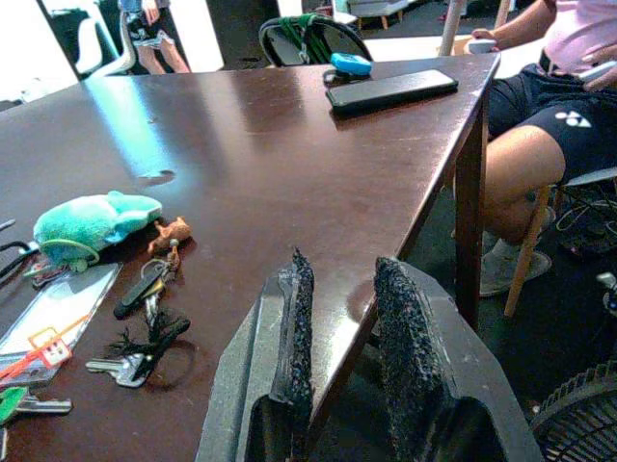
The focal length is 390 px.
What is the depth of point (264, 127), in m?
0.51
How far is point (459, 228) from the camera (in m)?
0.76
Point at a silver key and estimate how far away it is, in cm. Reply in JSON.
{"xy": [120, 370], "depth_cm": 21.8}
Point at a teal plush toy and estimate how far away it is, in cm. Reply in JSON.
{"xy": [80, 226], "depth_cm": 30.1}
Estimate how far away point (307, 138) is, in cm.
45.0
